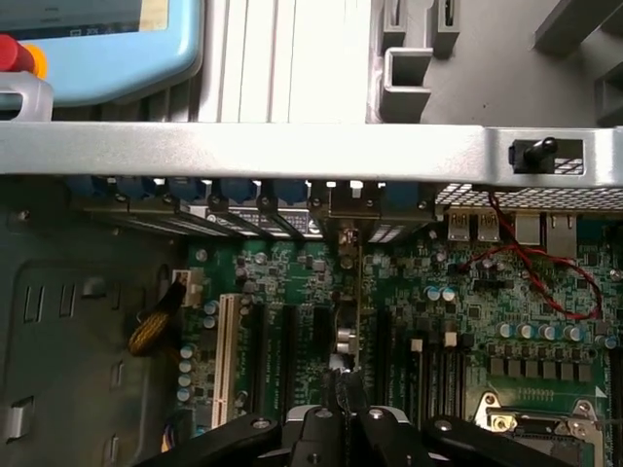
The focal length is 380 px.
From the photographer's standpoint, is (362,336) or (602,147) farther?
(362,336)

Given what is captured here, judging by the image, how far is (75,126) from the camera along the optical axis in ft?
0.383

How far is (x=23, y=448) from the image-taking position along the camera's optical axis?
0.144 meters

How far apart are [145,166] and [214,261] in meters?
0.154

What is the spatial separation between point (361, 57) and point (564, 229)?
0.591 ft

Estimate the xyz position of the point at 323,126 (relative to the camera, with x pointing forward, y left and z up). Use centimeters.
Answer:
(11.0, -0.4, 3.2)

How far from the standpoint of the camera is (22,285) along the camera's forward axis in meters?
0.140

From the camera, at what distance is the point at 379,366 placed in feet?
0.796

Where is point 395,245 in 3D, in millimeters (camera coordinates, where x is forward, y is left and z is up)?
(253, -56, -5)

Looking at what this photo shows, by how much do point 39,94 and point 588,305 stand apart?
31.6 centimetres

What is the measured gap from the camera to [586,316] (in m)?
0.236

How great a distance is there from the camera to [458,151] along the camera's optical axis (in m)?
0.106

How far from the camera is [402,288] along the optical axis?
0.822ft

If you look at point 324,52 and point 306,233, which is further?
point 324,52

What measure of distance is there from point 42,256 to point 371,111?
0.722ft

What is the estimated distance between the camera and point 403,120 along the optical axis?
272 mm

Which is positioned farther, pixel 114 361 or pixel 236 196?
pixel 114 361

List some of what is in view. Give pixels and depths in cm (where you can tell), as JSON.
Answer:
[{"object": "gpu", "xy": [348, 321]}, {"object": "motherboard", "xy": [293, 277], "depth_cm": 25.8}]
